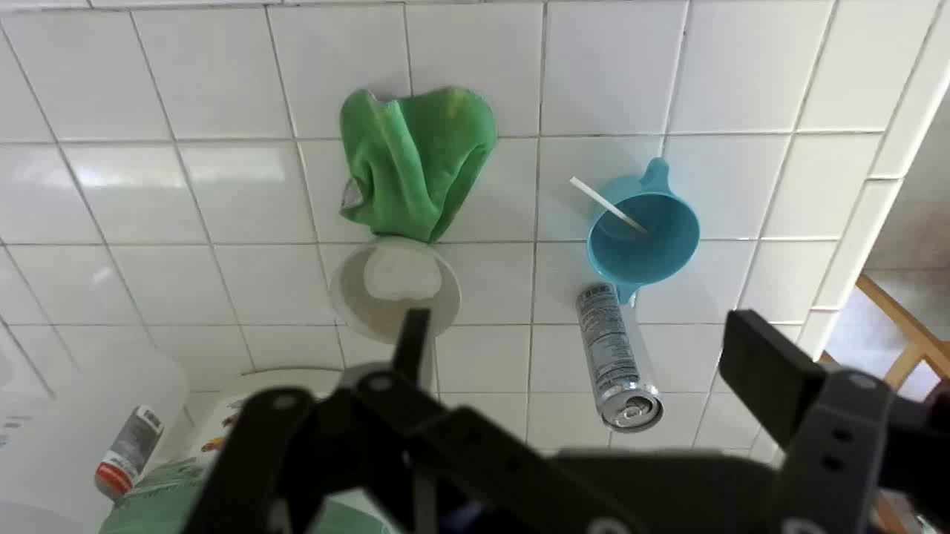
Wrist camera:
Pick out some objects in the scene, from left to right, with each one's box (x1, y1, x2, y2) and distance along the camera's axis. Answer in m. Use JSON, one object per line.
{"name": "white bowl", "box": [330, 237, 461, 344], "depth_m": 0.571}
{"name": "green cloth", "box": [340, 88, 497, 243], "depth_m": 0.481}
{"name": "silver can", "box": [576, 283, 664, 432], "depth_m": 0.467}
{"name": "blue plastic cup", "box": [586, 158, 700, 304], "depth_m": 0.519}

